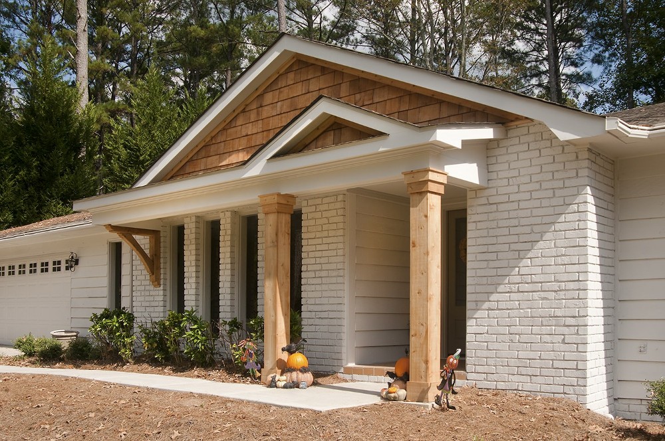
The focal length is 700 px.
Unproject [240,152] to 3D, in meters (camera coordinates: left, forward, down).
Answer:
(1.54, 11.77, -1.14)

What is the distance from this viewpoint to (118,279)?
1466 centimetres

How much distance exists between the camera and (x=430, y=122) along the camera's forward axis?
9.13 meters

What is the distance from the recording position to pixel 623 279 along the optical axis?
8320mm

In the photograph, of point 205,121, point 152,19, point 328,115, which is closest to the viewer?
point 328,115

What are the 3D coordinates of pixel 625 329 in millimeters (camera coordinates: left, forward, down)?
(-3455, 8297, 1290)

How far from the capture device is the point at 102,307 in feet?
47.9

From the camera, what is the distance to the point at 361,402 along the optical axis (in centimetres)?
782

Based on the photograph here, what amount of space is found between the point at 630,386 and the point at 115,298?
10262 millimetres

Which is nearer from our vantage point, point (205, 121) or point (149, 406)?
point (149, 406)

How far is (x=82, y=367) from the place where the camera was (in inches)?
492

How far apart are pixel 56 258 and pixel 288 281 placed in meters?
8.71

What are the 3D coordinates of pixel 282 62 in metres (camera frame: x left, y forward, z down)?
(0.80, 11.26, -2.54)

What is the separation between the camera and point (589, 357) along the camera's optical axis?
772 centimetres

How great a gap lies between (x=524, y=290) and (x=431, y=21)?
1802 centimetres

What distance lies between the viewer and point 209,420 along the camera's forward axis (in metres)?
7.27

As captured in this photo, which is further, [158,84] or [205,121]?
[158,84]

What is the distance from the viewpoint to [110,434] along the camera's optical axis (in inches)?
290

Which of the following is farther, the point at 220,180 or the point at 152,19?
the point at 152,19

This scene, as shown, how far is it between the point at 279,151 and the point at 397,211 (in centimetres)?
250

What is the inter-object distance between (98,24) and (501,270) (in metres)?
27.9

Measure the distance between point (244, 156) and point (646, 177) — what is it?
6201 mm

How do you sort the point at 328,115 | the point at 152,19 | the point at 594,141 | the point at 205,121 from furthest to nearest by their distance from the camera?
1. the point at 152,19
2. the point at 205,121
3. the point at 328,115
4. the point at 594,141
